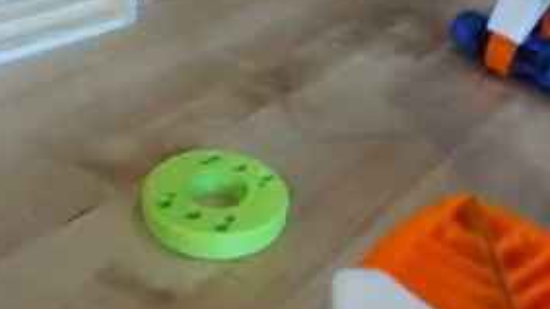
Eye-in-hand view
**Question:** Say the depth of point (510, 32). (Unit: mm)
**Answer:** Around 613 mm.

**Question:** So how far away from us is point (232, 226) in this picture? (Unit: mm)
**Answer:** Around 411 mm.

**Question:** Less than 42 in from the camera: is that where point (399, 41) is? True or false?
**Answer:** true

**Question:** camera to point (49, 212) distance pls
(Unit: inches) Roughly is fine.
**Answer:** About 17 in from the camera.

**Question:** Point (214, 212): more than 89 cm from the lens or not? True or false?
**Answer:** false

